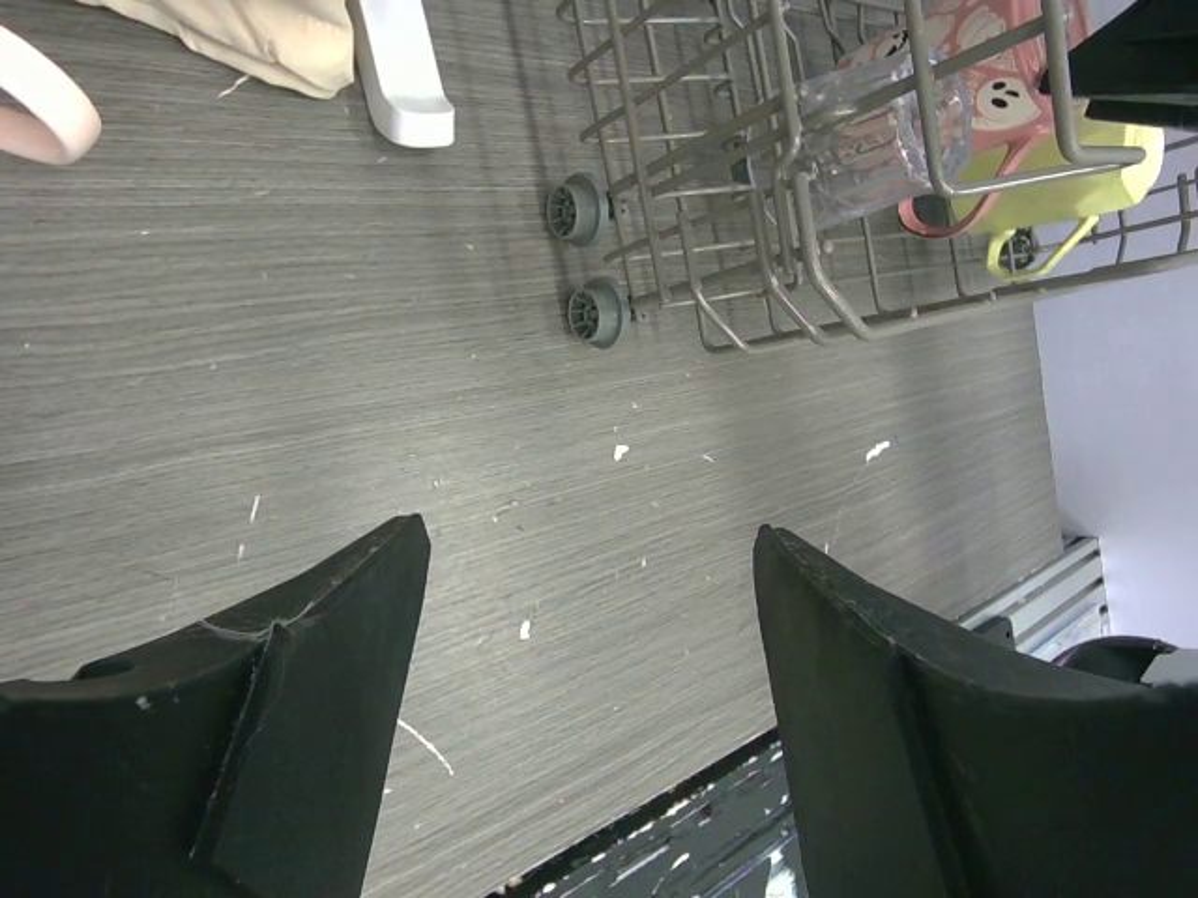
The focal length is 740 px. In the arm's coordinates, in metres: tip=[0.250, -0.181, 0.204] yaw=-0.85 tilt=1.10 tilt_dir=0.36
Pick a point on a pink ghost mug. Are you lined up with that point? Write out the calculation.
Pink ghost mug: at (1013, 113)
Spot straight below the gripper: (328, 528)
Gap right in the picture ≈ 0.305 m
Gap up in the picture ≈ 0.223 m
Picture right, in the arm's axes = (cos(yaw), sin(yaw)) = (cos(-0.85), sin(-0.85)) = (0.660, -0.751)
Picture up, in the arm's axes = (-sin(yaw), cos(yaw)) = (0.751, 0.660)
Move = gap right × picture right + gap up × picture up = 0.305 × (0.660, -0.751) + 0.223 × (0.751, 0.660) = (0.369, -0.082) m
Target = tip + move = (0.250, -0.181) + (0.369, -0.082) = (0.619, -0.263) m
Distance to move = √(0.369² + (-0.082)²) = 0.378 m
Lined up (within 0.02 m)? 0.378 ≥ 0.02, so no
